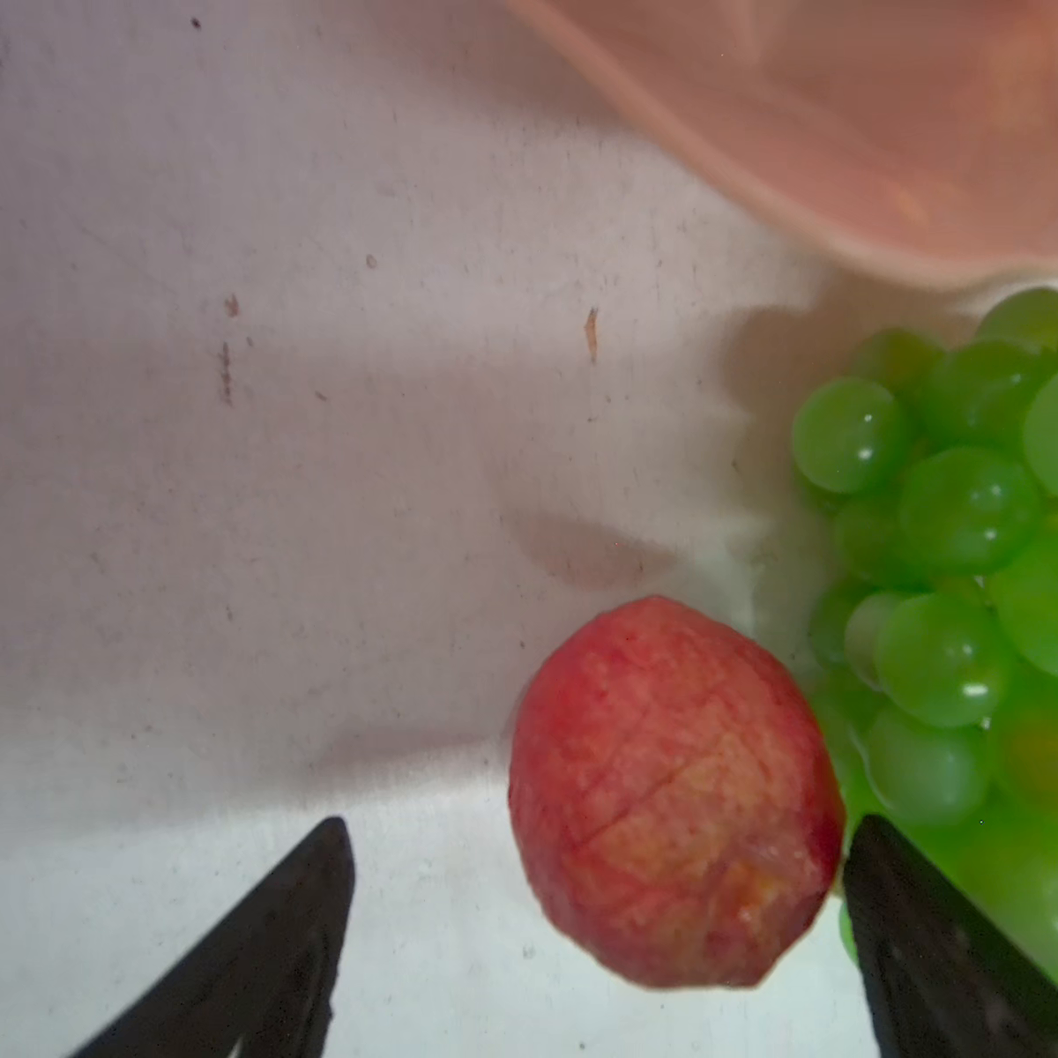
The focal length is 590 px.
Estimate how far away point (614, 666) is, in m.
0.10
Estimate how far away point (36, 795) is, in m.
0.12
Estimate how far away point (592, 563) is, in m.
0.12
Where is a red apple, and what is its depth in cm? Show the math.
Pixel: (674, 806)
Endpoints: (566, 933), (779, 664)
Size in the image = sqrt((779 - 566)^2 + (933 - 664)^2) = 343 px
True size ≈ 5.1 cm
Depth = focal length * true size / size in the image = 590 * 5.1 / 343 = 8.8 cm
